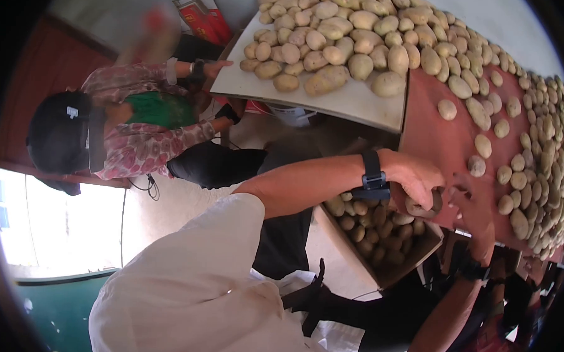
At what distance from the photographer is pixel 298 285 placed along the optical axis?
0.403m

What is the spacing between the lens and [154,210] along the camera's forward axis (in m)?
1.114

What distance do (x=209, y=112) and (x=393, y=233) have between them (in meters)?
1.052

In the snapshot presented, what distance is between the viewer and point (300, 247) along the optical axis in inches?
15.54

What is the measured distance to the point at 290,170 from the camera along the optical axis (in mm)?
290

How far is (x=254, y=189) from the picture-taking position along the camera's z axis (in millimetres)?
293

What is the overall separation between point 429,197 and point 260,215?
27.9cm

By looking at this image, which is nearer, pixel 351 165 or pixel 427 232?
pixel 351 165

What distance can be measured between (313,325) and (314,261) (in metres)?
0.484

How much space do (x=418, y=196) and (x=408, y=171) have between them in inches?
2.06

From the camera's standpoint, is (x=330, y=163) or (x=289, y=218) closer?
(x=330, y=163)

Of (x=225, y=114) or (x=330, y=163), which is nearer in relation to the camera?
(x=330, y=163)

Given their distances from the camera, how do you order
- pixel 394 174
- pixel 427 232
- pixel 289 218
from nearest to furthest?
pixel 394 174 < pixel 289 218 < pixel 427 232

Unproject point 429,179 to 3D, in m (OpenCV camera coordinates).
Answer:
(0.238, 0.005, 0.244)

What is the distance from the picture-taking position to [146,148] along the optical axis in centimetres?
42.9

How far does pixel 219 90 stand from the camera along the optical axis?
560mm

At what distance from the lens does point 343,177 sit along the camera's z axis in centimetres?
27.6

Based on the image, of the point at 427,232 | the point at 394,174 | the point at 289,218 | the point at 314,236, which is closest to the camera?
the point at 394,174

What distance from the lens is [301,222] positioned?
0.388 m

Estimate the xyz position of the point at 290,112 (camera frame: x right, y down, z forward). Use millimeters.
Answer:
(30, -230, 675)

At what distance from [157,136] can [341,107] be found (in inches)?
20.19

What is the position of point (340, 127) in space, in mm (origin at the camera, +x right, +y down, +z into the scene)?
(279, -232, 872)

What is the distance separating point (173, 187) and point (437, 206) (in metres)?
1.232
